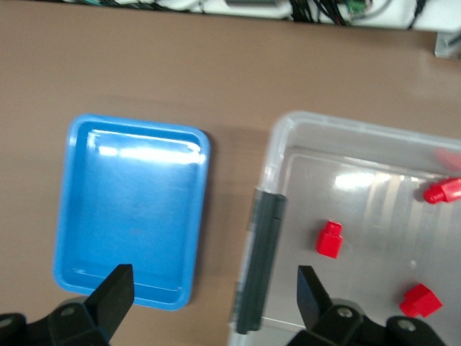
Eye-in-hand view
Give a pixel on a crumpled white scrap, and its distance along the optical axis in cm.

can't see any crumpled white scrap

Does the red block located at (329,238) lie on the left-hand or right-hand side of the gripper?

right

